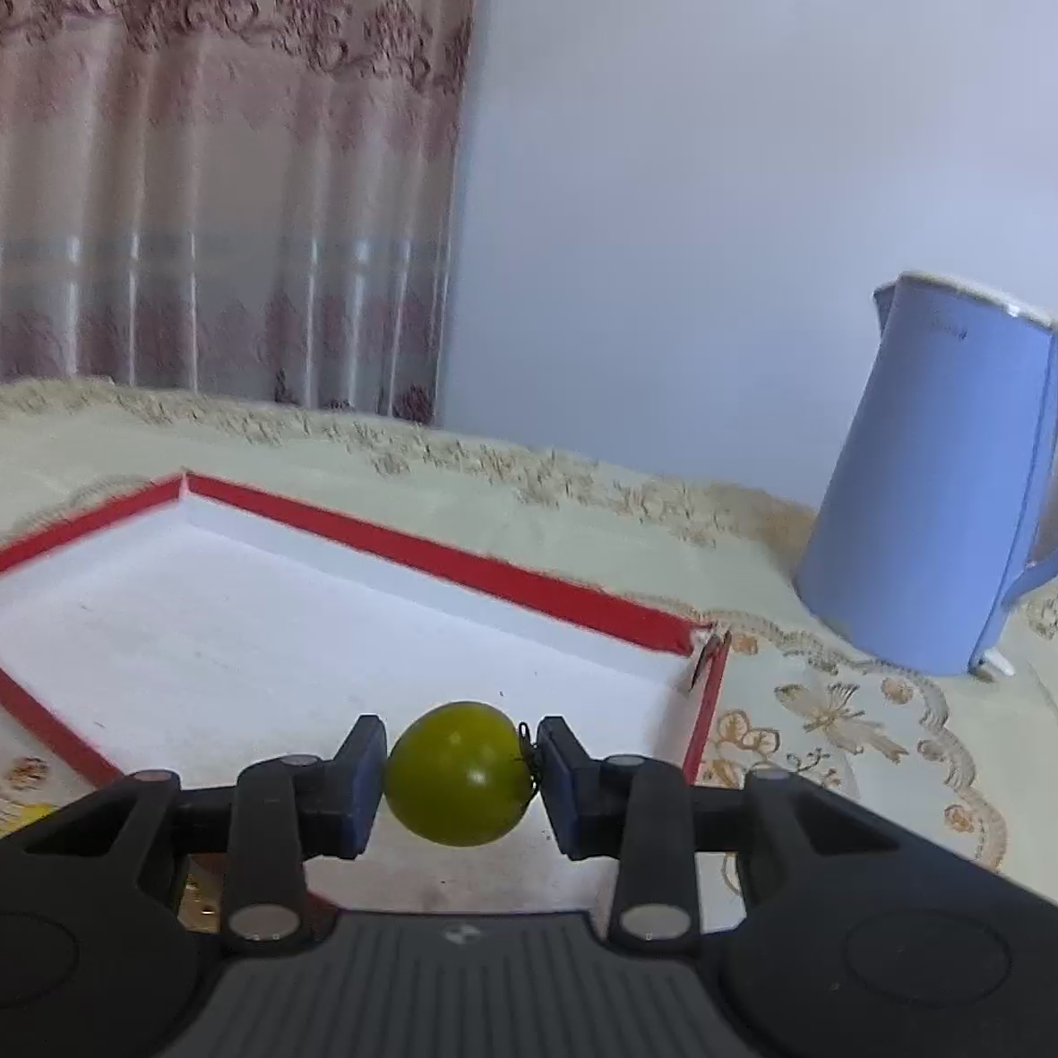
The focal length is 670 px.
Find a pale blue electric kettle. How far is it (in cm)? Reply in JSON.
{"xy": [916, 563], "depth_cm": 32.6}
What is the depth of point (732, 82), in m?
0.792
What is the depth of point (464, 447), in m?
0.583
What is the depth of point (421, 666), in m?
0.295
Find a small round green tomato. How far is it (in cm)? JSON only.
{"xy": [458, 778], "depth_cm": 12.8}
